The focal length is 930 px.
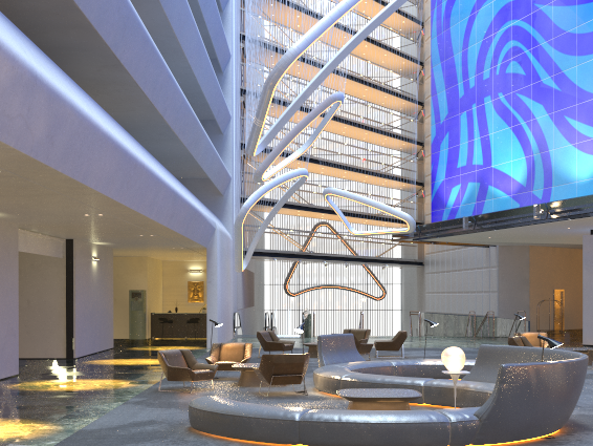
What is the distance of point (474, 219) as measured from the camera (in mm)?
34479

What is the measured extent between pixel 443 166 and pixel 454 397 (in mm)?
27004

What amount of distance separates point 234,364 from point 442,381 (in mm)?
5366

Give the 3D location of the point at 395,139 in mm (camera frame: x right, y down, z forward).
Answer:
(6098, -5126, 58018)

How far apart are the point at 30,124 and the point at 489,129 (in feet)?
92.9

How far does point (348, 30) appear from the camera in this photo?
53.7 m

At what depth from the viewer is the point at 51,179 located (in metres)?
13.3

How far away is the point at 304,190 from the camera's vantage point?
49158 mm

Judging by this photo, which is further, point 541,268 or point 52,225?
point 541,268

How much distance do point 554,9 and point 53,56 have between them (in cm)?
1964

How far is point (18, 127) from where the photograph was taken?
10351mm

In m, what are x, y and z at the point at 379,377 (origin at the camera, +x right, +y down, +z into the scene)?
(1.40, 2.59, 15.51)

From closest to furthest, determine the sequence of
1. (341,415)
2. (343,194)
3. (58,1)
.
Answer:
(341,415)
(58,1)
(343,194)

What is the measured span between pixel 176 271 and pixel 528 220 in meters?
18.4

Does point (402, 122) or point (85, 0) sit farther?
point (402, 122)

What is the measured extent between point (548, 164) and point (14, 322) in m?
19.8

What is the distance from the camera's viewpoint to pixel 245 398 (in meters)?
16.0

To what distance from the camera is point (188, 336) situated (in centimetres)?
3875

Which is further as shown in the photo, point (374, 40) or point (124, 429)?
point (374, 40)

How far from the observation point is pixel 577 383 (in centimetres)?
1170

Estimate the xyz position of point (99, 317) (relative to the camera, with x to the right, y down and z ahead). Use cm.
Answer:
(-633, 302, 2949)

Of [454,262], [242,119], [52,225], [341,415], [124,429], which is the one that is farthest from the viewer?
[454,262]

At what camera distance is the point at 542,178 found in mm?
33075
